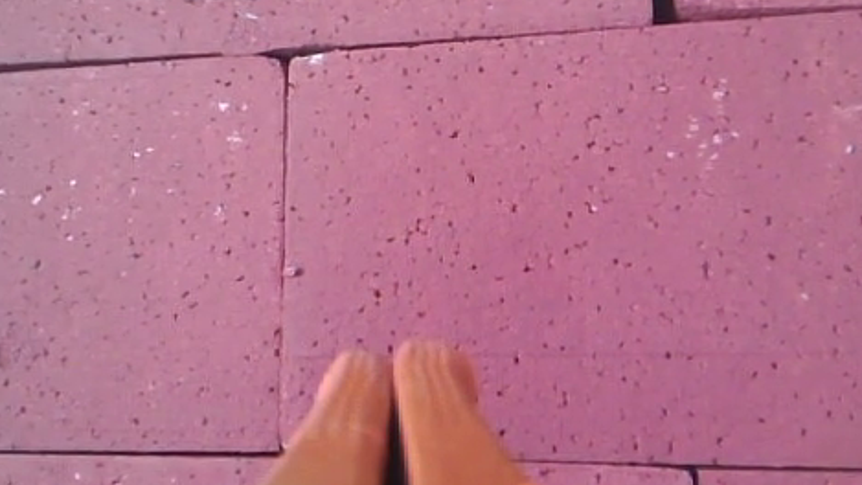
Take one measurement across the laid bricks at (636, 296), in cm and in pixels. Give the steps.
True size ≈ 11.9 cm
Edges: (636, 30), (636, 462)
Size in the image = 462 − 30 = 432 px
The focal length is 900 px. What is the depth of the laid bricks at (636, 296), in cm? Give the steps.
Distance = focal length × true size / size in the image = 900 × 11.9 / 432 = 24.8 cm
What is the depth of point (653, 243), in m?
0.247
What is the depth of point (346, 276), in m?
0.264
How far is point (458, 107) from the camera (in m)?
0.267
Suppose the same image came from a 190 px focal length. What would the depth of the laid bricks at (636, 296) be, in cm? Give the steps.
Distance = focal length × true size / size in the image = 190 × 11.9 / 432 = 5.2 cm
